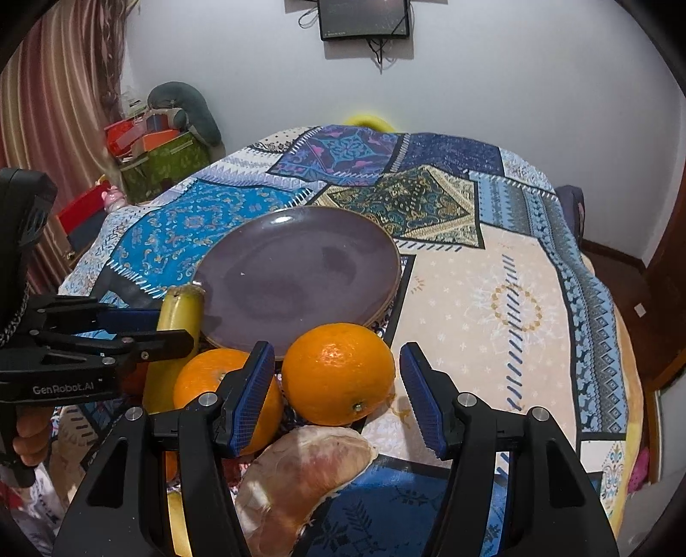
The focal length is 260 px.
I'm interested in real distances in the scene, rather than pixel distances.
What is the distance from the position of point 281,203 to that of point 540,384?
35.4 centimetres

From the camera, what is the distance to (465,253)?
0.252 m

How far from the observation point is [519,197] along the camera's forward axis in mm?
329

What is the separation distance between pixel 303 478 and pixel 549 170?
1518 millimetres

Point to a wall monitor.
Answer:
[365,16]

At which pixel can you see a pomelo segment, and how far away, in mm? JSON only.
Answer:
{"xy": [299, 479], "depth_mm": 112}

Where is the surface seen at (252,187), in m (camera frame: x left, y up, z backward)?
(0.139, 0.164, -0.413)

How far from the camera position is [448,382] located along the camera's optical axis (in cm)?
8.0

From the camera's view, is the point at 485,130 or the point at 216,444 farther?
the point at 485,130

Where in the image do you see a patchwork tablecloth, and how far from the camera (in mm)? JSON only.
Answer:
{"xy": [492, 300], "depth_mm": 203}

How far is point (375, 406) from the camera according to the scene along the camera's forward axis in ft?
0.442

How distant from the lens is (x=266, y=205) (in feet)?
1.175

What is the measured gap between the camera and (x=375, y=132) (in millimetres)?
528

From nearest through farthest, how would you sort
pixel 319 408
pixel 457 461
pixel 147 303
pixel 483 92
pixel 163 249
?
pixel 457 461 < pixel 319 408 < pixel 147 303 < pixel 163 249 < pixel 483 92

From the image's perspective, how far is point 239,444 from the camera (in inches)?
2.51

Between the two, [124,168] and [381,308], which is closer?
[381,308]

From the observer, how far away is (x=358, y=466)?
125mm

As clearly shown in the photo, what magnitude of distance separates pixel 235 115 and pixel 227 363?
1562mm

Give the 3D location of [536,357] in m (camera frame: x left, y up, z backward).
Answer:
(-0.158, -0.058, -0.159)

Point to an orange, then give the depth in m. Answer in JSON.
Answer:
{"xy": [338, 372], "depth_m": 0.123}

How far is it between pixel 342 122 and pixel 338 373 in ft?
4.325
